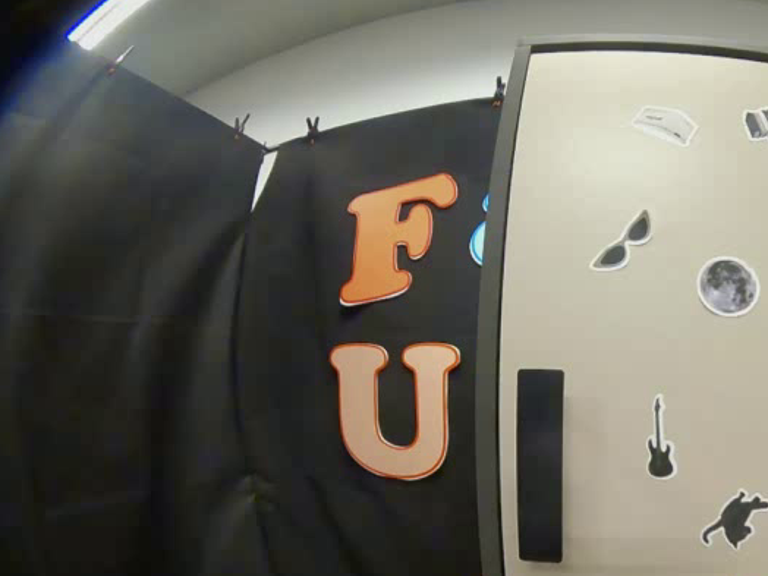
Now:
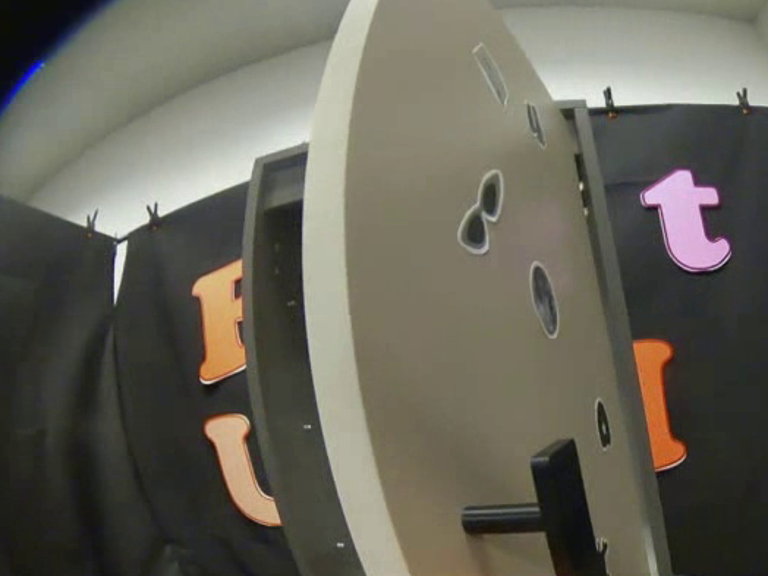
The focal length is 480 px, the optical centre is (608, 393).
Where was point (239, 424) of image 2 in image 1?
[375, 355]
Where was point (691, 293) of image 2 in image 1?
out of view
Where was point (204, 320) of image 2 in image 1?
[357, 239]
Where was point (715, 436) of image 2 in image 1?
out of view
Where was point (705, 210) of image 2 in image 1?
out of view
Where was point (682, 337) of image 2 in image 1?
out of view
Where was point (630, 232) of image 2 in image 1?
out of view
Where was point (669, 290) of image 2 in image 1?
out of view
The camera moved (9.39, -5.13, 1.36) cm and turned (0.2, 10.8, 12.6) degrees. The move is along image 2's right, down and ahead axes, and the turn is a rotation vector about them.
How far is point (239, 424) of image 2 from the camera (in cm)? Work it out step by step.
Same point in image 1: (375, 355)
Lens distortion: too large to triangulate
Estimated depth ~ 73.8 cm
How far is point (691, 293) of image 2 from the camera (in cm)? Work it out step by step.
Same point in image 1: out of view, so can't triangulate
Estimated depth ~ 69.3 cm
